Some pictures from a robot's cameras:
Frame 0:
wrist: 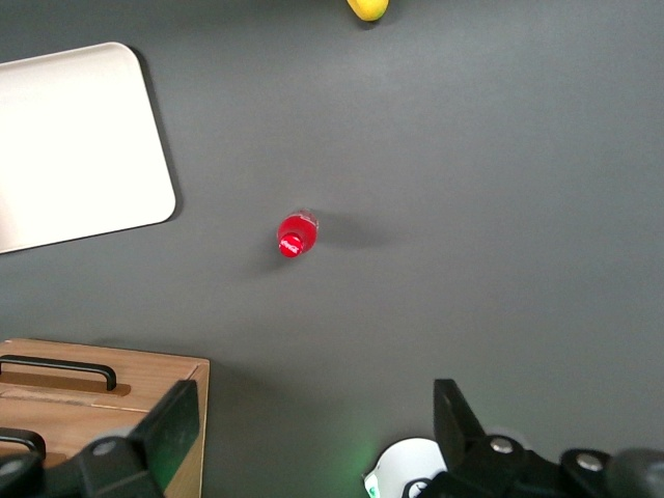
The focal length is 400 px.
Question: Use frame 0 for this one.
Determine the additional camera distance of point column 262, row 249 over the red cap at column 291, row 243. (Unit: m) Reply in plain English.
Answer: About 0.181 meters.

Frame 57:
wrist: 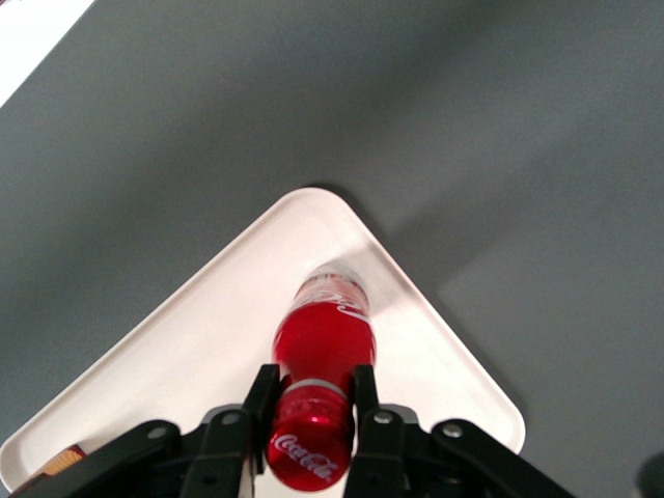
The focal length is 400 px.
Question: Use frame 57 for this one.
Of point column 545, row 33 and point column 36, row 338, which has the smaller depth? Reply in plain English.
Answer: The closer one is point column 545, row 33.

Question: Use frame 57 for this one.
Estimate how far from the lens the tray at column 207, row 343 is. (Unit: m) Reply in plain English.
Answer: Depth: 0.310 meters.

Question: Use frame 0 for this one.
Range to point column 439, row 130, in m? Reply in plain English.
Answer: Point column 439, row 130 sits about 0.615 meters away.

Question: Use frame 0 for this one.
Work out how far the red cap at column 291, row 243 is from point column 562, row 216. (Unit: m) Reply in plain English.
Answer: Looks like 0.457 meters.

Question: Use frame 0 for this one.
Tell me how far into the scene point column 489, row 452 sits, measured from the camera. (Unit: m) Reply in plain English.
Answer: That's 0.093 meters.

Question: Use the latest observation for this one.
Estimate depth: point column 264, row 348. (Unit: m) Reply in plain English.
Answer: Looks like 0.308 meters.

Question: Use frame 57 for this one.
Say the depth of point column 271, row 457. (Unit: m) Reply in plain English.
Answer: Roughly 0.117 meters from the viewpoint.

